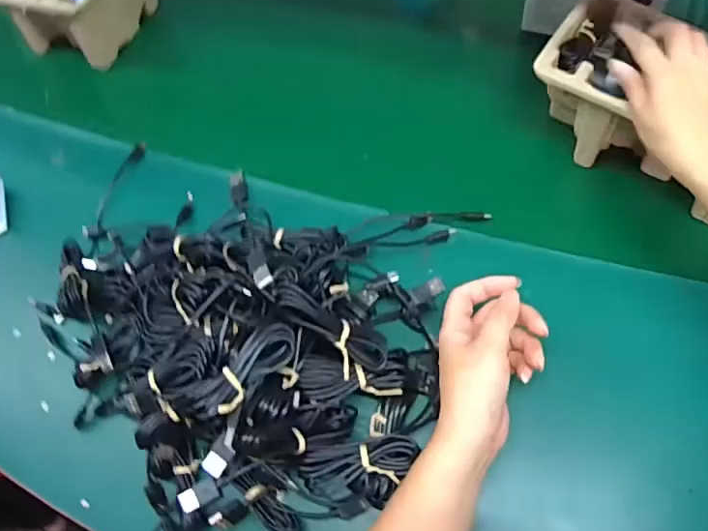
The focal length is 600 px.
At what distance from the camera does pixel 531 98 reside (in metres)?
0.565

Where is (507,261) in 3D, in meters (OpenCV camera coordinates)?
(0.126, -0.003, 0.479)

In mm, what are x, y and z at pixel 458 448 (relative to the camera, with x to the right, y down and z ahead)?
(59, 114, 356)

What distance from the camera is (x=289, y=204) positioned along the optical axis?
519mm

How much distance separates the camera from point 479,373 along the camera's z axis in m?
0.365

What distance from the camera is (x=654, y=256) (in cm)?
44.4

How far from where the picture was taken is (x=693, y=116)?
356mm

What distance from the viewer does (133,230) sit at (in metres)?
0.524

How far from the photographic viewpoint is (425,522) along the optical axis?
0.345 meters

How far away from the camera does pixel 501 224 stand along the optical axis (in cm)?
49.4

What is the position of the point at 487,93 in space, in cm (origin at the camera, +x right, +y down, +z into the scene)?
(13.0, -17.1, 56.4)

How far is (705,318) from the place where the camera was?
1.368 ft
